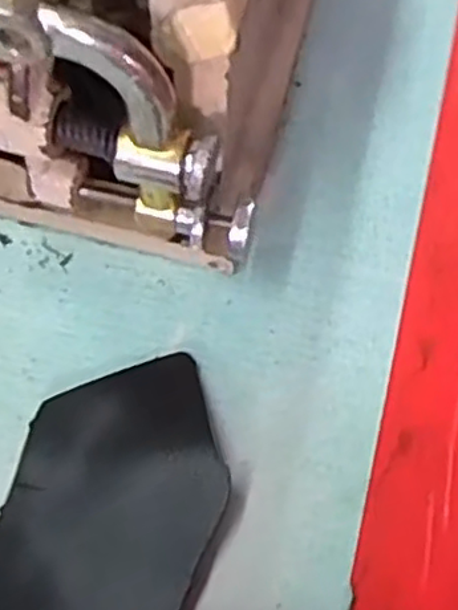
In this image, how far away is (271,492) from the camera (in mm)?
292

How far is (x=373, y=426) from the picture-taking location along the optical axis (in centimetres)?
30.3

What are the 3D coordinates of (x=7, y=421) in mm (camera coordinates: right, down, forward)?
(-84, 44, 295)

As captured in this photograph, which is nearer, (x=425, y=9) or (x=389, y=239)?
(x=389, y=239)

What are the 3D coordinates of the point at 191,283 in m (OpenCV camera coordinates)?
(-0.015, -0.009, 0.325)

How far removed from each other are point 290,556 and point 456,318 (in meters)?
0.12

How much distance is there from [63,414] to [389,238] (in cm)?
15.5

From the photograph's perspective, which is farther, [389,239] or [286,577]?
[389,239]

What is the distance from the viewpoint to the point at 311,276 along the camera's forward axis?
0.33 metres

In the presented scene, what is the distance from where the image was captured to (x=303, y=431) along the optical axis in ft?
0.99

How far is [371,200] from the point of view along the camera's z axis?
348 millimetres

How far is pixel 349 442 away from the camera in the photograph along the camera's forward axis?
0.30 m

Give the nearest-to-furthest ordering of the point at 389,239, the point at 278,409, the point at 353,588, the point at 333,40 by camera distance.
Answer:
the point at 353,588 < the point at 278,409 < the point at 389,239 < the point at 333,40

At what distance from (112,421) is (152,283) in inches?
2.41

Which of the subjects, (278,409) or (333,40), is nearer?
(278,409)

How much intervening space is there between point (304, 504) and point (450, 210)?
0.15 meters

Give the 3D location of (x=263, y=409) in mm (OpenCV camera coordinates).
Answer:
(13, 40, 305)

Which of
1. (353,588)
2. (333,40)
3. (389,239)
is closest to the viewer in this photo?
(353,588)

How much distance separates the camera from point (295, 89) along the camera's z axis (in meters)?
0.37

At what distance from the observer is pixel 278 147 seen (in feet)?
1.17

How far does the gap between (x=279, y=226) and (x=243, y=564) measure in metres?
0.14

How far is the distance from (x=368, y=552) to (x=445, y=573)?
0.03m

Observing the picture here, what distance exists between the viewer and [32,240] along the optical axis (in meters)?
0.33
